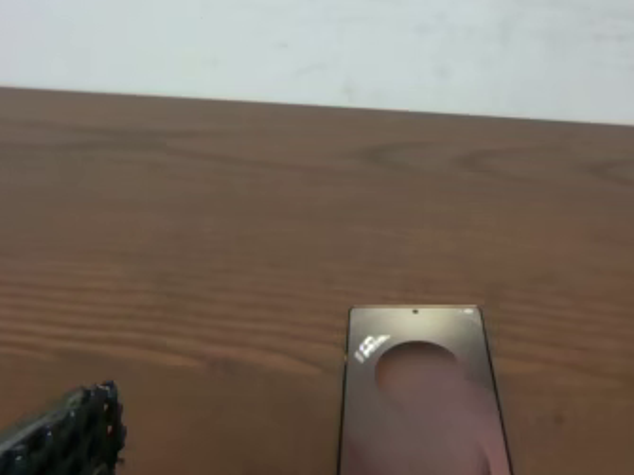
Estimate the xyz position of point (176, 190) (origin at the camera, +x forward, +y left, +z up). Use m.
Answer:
(0.485, 0.103, 0.036)

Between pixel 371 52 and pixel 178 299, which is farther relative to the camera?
pixel 371 52

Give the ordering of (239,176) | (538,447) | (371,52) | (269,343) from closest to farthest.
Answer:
(538,447), (269,343), (239,176), (371,52)

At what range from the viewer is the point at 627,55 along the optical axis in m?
0.541

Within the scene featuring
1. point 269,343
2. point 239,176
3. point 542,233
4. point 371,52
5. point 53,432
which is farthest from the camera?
point 371,52

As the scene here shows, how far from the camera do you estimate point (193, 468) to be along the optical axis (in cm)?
28.7

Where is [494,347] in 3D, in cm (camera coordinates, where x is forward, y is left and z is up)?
(33.8, -10.0, -6.2)

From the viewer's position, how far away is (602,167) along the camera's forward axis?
1.672ft

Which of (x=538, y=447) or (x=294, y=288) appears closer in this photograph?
(x=538, y=447)

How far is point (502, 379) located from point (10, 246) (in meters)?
0.320

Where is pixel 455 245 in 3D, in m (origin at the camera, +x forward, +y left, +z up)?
(0.417, -0.096, -0.005)

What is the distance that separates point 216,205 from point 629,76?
406 millimetres

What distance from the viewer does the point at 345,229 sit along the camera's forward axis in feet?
1.431

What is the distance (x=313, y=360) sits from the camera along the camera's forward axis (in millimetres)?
336

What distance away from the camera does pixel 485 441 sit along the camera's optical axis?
27.9cm

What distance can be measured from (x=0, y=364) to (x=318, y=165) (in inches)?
10.46

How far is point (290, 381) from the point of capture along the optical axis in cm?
32.5

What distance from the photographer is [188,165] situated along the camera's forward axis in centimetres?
51.7

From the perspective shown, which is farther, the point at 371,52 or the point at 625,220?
the point at 371,52

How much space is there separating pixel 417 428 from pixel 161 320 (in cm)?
16.1

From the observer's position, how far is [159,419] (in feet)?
1.014

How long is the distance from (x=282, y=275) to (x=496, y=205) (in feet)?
0.579

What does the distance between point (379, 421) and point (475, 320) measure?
0.088m
